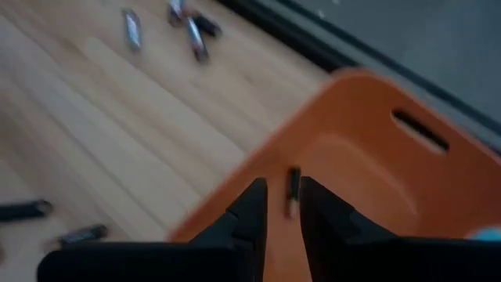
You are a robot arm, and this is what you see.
Which way should I jog the tool to line it up with the orange bin near x=376, y=180, left or right?
Right
Give the along-axis distance from the fingertip plane to the orange bin near x=376, y=180.
109 mm
